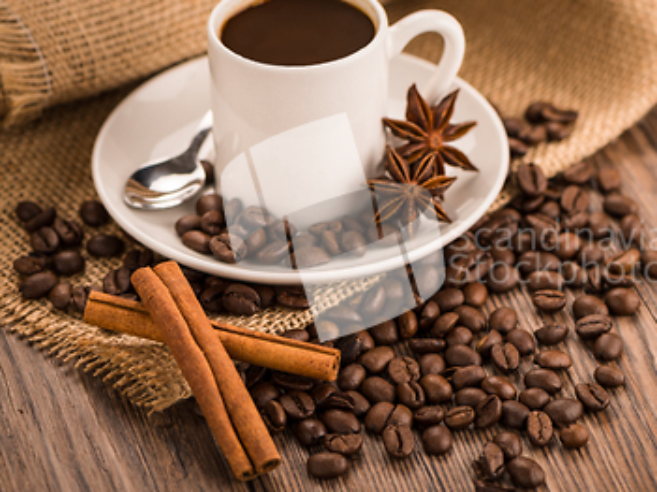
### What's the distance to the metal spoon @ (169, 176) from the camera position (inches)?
Approx. 13.3 in.

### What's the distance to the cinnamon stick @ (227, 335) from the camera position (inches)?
Approx. 11.8 in.

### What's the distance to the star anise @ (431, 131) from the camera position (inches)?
Approx. 13.4 in.

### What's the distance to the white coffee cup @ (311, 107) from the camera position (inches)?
Approx. 12.2 in.

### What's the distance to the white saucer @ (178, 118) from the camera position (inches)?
Approx. 14.1 in.

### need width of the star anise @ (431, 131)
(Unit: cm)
Approx. 3.0 cm.

